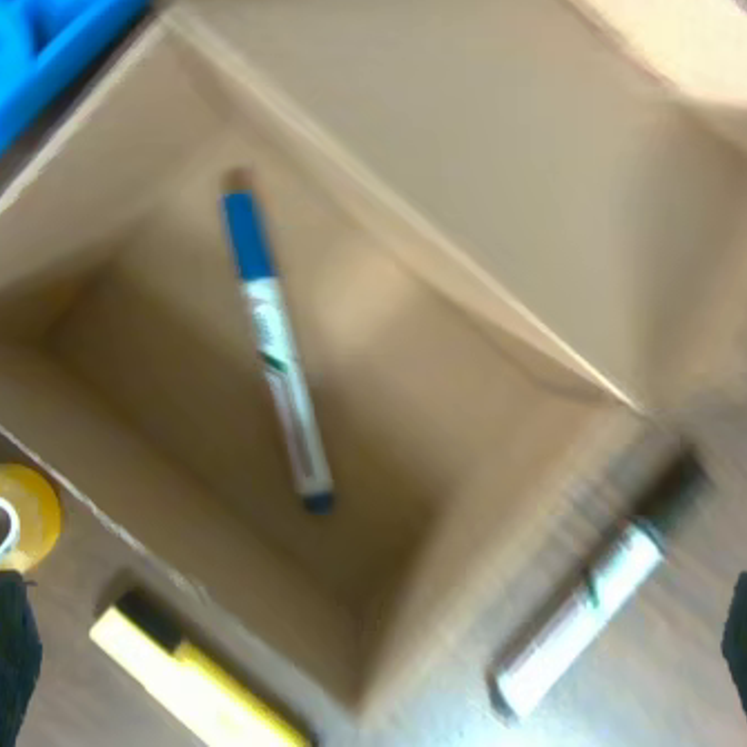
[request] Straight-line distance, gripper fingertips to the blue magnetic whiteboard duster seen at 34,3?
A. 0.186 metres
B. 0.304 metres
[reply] B
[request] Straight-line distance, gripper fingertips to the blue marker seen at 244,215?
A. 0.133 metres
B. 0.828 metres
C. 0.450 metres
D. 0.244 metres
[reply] D
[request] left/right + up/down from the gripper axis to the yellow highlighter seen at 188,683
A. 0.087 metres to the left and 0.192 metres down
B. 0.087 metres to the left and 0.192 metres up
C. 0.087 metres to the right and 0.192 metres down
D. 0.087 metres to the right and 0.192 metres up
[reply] A
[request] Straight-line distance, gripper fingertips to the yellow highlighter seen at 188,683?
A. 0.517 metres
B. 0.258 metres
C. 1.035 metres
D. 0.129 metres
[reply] B
